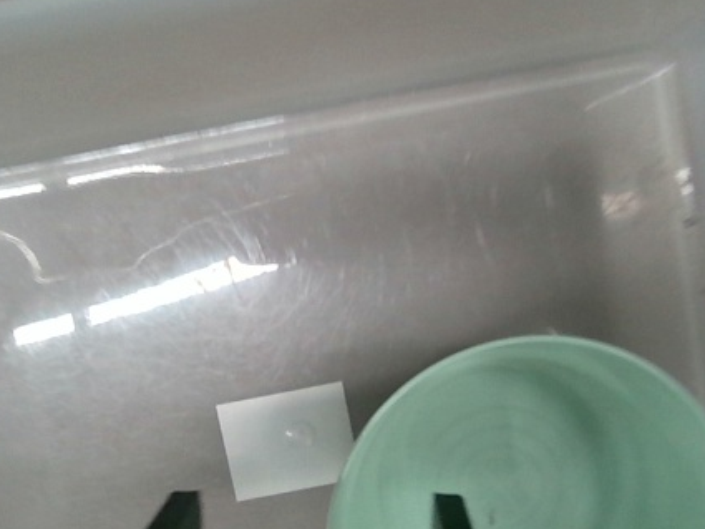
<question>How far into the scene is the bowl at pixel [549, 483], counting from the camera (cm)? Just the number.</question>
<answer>22.7</answer>
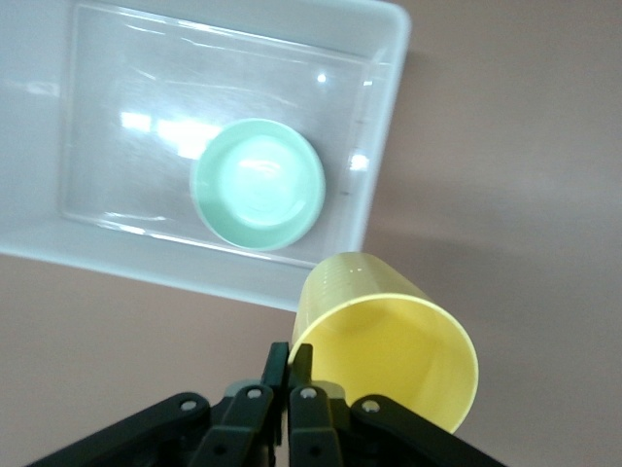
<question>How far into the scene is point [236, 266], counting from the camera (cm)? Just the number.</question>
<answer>37.6</answer>
